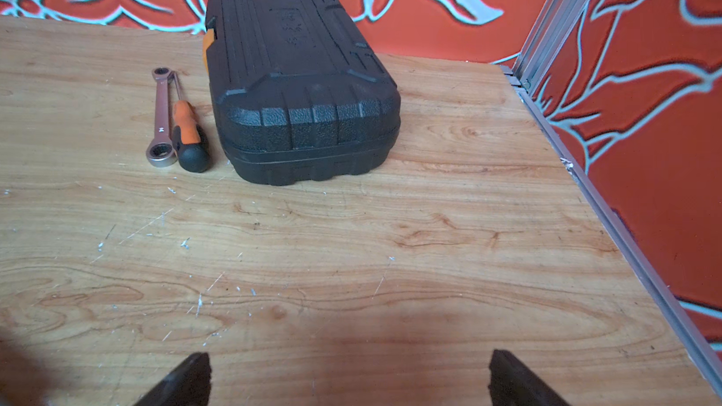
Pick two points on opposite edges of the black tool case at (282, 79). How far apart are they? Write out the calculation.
Physical size ≈ 13.0 cm
Edges: (211, 91), (381, 63)
Size in pixels = √((381 - 211)² + (91 - 63)²) = 172 px
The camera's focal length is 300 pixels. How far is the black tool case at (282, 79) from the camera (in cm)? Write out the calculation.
Distance from the camera = focal length × physical size / size in pixels = 300 × 13.0 / 172 = 22.7 cm
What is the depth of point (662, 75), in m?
0.28
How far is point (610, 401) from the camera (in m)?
0.17
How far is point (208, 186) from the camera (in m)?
0.23
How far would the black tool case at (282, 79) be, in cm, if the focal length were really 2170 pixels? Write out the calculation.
Distance from the camera = focal length × physical size / size in pixels = 2170 × 13.0 / 172 = 164.0 cm
